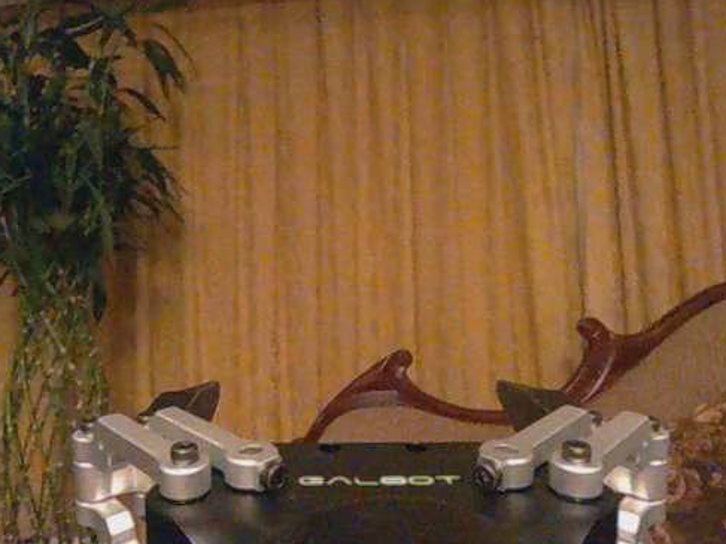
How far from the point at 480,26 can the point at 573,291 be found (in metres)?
1.096

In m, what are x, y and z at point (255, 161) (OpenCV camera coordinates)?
(-0.434, -0.446, 2.336)

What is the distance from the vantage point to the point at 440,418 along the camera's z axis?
1744 mm

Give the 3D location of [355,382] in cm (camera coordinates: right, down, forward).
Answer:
(-2.4, 33.0, 177.4)

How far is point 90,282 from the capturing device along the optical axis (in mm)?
1738

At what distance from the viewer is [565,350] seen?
224.9 cm

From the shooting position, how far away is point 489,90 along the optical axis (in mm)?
2303

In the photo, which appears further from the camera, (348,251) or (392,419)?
(348,251)

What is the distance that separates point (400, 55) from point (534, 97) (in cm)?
54.8

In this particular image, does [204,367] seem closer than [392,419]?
No

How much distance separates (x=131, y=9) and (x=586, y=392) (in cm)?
173.9

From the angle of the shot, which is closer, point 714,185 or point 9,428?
point 9,428

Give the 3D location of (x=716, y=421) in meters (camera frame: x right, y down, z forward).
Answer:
(0.866, 0.366, 1.492)

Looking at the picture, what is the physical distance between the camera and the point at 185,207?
2334 mm

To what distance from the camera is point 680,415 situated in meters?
1.570

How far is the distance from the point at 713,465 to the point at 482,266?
1.050m

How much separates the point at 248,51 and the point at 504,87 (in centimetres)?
103.6

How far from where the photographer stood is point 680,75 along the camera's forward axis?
7.503ft

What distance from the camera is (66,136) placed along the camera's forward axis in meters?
1.628

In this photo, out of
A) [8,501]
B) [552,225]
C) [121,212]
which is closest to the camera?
[8,501]

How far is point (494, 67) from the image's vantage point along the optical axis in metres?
2.301

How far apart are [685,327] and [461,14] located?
1424 millimetres

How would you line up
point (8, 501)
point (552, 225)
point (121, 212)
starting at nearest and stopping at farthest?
point (8, 501), point (121, 212), point (552, 225)
